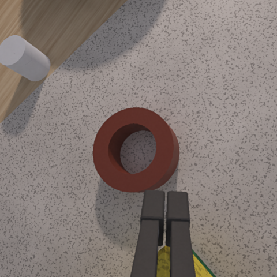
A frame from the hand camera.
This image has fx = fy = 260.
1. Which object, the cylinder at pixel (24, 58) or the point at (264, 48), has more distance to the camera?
cylinder at pixel (24, 58)
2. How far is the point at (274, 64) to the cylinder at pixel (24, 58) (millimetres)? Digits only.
177
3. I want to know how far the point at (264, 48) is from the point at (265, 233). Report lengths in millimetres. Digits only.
118
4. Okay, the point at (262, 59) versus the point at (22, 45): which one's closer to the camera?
point at (262, 59)
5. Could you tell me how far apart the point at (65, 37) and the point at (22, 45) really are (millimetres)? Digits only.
38
